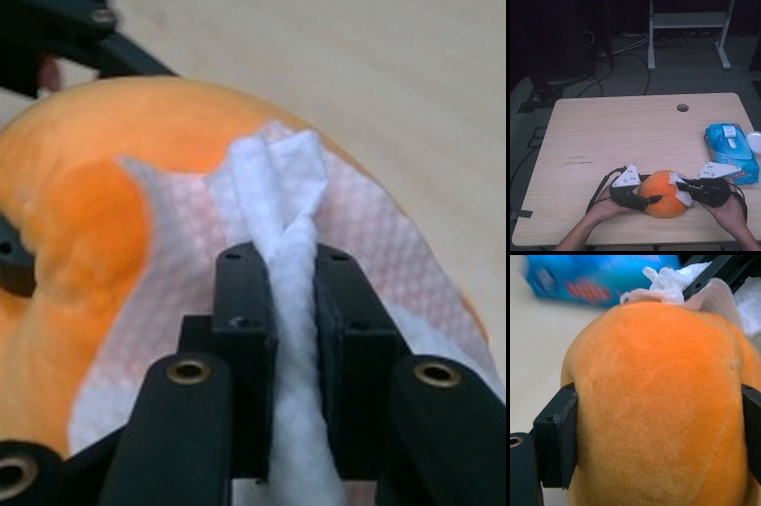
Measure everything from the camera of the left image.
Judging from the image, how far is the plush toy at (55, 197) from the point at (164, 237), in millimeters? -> I'd say 24mm.
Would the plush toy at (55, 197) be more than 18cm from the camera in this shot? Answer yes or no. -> No.
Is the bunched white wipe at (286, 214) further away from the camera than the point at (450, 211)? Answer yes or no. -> No.
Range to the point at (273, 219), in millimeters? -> 111mm, roughly.
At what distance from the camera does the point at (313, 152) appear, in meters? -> It's about 0.140m away.
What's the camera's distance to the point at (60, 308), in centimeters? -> That's 10.1cm.
